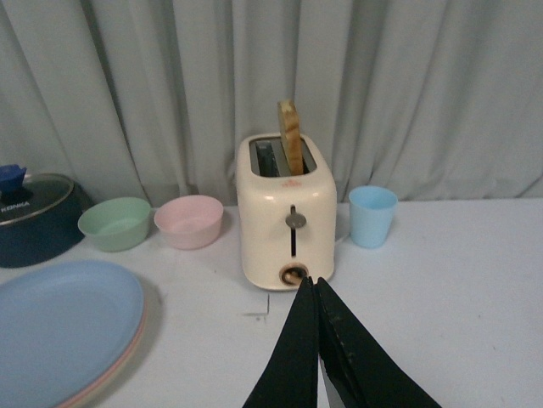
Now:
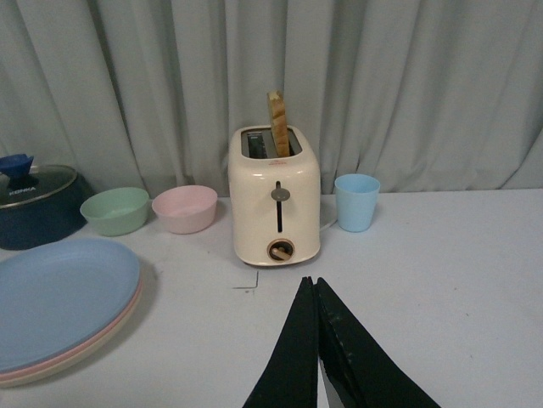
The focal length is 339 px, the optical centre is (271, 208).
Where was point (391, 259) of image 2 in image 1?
[409, 280]
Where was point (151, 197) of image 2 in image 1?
[153, 206]
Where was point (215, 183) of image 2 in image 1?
[220, 191]
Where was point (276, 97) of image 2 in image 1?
[289, 109]
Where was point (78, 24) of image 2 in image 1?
[70, 25]
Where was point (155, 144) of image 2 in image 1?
[156, 151]
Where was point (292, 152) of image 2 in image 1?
[305, 168]
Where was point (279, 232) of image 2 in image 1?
[292, 257]
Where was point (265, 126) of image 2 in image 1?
[275, 134]
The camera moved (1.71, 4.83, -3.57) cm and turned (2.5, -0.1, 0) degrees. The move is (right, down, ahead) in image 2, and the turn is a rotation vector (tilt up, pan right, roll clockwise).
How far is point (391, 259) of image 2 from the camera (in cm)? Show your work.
Match in image 1: (409, 280)
Lens distortion: small
With the camera's turn undone = (409, 280) rotated by (-2.5, 0.1, 0) degrees = (411, 296)
Disparity in y = 296 − 259 = 37 px
Pixels from centre = 296 − 208 = 88 px
Depth = (focal length × move down − pixels from centre × move ahead) / disparity = (339 × 4.83 − 88 × (-3.57)) / 37 = (1637.37 − (-314.16)) / 37 = 1951.53 / 37 = 52.7 cm
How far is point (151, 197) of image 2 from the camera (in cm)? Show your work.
Match in image 1: (153, 206)
Lens distortion: small
With the camera's turn undone = (153, 206) rotated by (-2.5, 0.1, 0) degrees = (154, 221)
Disparity in y = 221 − 197 = 24 px
Pixels from centre = 221 − 208 = 13 px
Depth = (focal length × move down − pixels from centre × move ahead) / disparity = (339 × 4.83 − 13 × (-3.57)) / 24 = (1637.37 − (-46.41)) / 24 = 1683.78 / 24 = 70.2 cm
